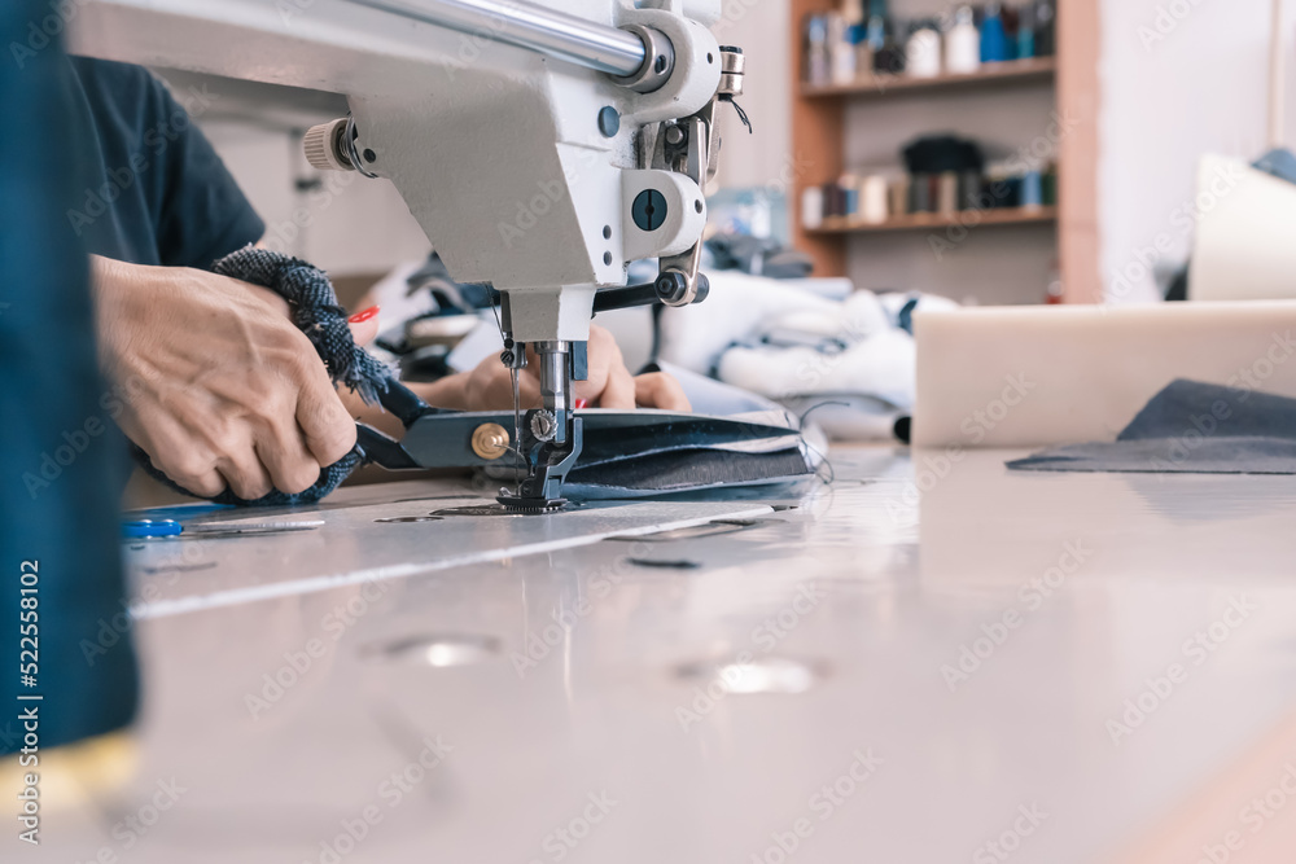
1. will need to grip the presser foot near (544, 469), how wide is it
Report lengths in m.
0.015 meters
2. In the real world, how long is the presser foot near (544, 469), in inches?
1.5 inches
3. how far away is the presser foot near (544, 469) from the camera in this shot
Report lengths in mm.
649 millimeters
